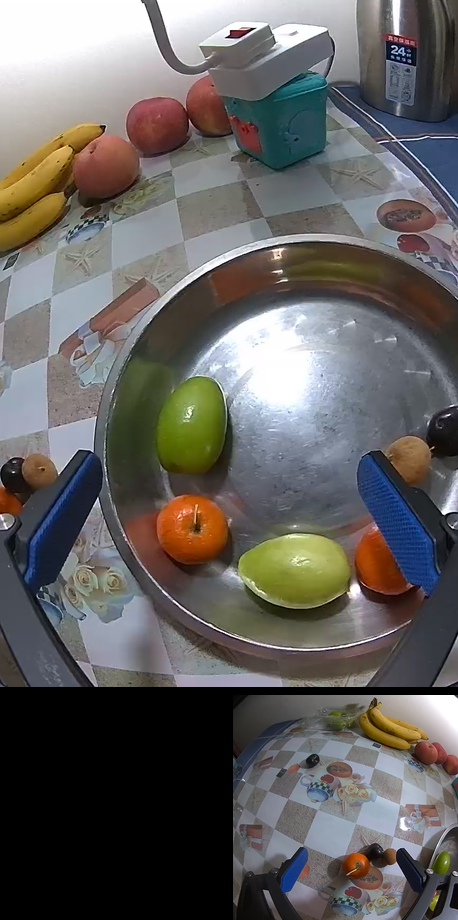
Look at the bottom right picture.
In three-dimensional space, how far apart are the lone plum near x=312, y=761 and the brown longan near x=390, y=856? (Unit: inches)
About 8.6 inches apart.

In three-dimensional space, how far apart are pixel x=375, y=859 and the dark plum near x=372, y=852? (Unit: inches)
About 0.5 inches apart.

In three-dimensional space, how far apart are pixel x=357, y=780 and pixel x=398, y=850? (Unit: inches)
About 5.7 inches apart.

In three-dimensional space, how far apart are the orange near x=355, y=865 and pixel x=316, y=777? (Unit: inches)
About 6.7 inches apart.

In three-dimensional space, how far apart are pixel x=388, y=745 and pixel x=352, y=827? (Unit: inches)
About 9.7 inches apart.

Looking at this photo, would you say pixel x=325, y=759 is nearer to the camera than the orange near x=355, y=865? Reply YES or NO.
NO

